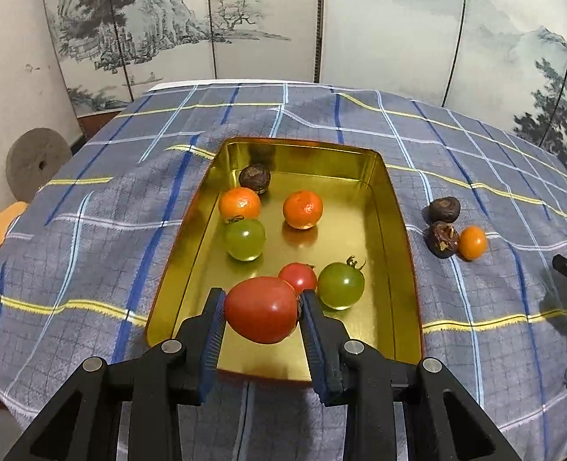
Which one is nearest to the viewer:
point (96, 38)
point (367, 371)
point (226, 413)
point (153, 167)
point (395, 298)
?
point (367, 371)

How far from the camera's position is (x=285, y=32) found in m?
0.749

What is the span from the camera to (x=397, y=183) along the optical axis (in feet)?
1.023

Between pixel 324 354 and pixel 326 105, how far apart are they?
1.428 ft

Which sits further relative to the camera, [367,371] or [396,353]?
[396,353]

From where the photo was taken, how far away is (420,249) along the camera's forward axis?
244 millimetres

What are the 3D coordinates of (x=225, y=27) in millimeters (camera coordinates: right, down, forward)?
(-216, -819, 825)

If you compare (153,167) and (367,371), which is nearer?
(367,371)

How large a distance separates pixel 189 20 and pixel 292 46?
49.3cm

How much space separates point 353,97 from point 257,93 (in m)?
0.195

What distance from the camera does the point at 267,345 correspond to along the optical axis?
0.615ft

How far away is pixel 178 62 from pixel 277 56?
0.495 metres

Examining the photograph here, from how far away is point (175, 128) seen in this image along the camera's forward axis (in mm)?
395

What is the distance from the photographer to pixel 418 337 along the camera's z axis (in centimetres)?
14.6

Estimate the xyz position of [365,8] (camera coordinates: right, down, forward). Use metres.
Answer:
(0.279, -0.695, 0.596)

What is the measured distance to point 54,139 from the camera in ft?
3.361

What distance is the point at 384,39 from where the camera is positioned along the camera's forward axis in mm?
669

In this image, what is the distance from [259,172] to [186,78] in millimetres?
1079

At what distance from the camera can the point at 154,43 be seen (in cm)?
89.1

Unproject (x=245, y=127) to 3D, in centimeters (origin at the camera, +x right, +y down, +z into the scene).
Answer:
(-5.0, -13.9, 33.7)

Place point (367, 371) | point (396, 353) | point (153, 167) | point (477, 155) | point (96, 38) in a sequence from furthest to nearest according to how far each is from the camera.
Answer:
point (96, 38) → point (477, 155) → point (153, 167) → point (396, 353) → point (367, 371)

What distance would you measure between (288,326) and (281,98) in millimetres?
476

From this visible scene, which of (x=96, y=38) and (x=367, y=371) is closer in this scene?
(x=367, y=371)
